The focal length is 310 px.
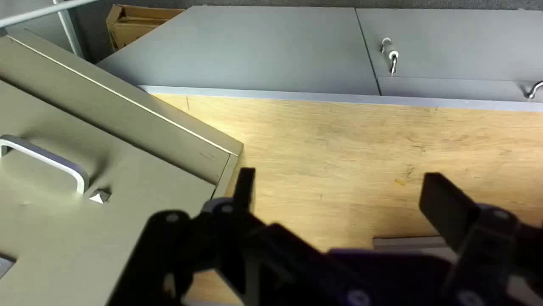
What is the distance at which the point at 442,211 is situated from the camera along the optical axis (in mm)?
139

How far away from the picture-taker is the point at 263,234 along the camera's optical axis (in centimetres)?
9.5

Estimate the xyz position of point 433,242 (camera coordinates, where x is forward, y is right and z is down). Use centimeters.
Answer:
(61.3, 31.5, 17.2)

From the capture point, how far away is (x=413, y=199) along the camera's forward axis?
0.570m

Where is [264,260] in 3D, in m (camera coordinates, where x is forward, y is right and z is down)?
(0.086, -0.003, 0.029)

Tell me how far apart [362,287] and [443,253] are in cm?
62.3

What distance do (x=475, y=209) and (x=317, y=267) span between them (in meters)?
0.082

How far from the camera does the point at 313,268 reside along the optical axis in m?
0.079

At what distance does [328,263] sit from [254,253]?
0.87 inches

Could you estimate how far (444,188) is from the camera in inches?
5.45

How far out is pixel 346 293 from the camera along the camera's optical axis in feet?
0.228

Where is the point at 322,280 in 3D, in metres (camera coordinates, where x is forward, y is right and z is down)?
(0.073, 0.012, 0.030)

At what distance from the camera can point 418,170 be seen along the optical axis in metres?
0.534

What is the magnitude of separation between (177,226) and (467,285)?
8.6cm

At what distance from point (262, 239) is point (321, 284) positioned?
26 mm

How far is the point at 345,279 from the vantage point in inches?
2.90

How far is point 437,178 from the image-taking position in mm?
147
